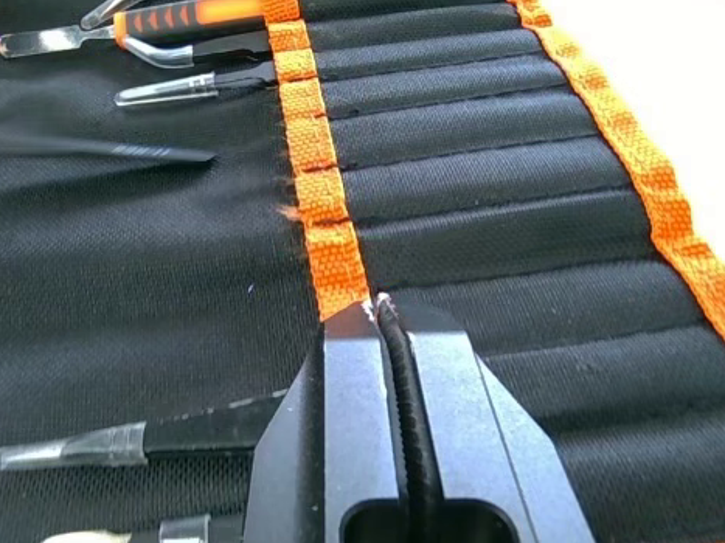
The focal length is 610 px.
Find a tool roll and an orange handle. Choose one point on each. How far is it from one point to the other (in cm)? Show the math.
Tool roll: pixel (433, 151), depth ~ 13.8 cm
Orange handle: pixel (236, 11), depth ~ 17.0 cm
Difference in the image plane ~ 6.7 cm
Depth difference = 17.0 - 13.8 = 3.2 cm
Straight-line distance = sqrt(difference in the image plane**2 + depth difference**2) = sqrt(6.7**2 + 3.2**2) = 7.4 cm
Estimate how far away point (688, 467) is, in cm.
9.3
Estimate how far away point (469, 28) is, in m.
0.17
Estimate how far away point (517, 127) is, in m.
0.14
